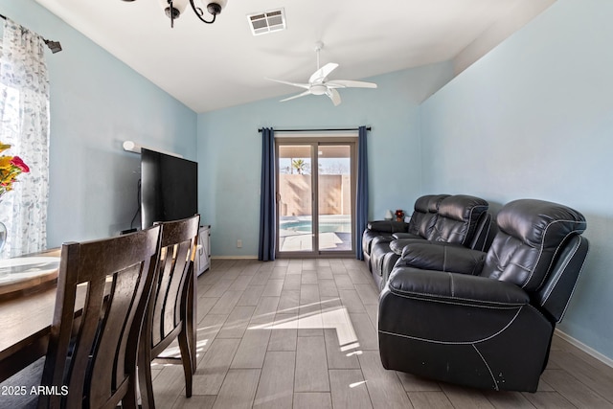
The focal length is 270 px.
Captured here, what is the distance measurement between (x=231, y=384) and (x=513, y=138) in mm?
3131

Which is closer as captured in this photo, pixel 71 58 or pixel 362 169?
pixel 71 58

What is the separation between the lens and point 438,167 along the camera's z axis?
4.00 meters

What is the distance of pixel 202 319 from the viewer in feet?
8.04

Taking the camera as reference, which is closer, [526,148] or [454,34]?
[526,148]

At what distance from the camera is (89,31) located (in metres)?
2.30

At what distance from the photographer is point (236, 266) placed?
422 cm

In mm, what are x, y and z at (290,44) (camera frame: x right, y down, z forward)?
(-181, -1834, 3047)

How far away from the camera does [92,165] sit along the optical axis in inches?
95.4

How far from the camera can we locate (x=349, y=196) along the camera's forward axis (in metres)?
4.78

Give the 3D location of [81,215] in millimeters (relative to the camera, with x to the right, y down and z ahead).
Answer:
(-1958, 92, 2316)

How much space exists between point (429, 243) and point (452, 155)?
6.03 ft

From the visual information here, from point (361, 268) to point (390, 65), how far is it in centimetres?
323

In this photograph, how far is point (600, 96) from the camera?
5.84ft

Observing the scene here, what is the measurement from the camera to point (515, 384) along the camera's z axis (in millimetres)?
1405

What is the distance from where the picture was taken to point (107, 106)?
260 cm

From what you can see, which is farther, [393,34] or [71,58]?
[393,34]

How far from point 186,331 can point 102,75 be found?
252 centimetres

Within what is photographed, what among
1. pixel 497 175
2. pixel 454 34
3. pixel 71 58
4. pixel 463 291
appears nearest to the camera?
pixel 463 291

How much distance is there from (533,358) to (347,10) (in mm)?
3091

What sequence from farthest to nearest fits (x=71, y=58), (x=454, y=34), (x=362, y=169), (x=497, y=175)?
1. (x=362, y=169)
2. (x=454, y=34)
3. (x=497, y=175)
4. (x=71, y=58)

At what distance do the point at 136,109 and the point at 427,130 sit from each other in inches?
162

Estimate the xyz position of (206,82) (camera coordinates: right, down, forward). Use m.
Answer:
(-1.37, -1.67, 3.65)
